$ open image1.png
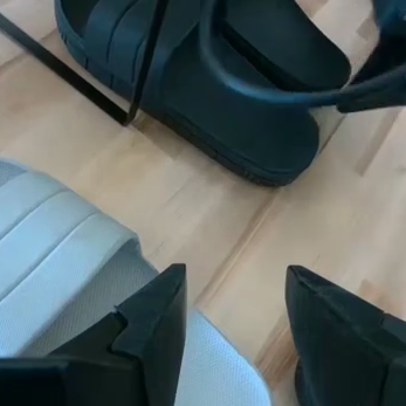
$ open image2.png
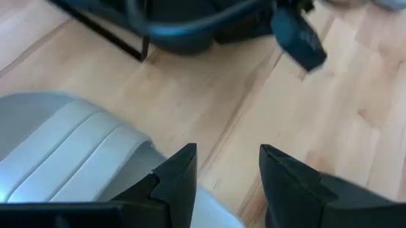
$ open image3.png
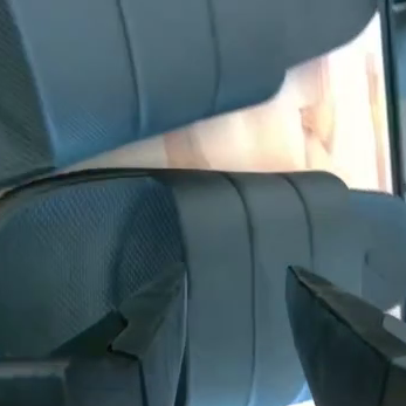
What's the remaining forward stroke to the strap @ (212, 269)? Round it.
1 cm
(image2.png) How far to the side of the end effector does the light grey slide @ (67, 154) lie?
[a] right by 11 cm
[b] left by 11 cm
[b]
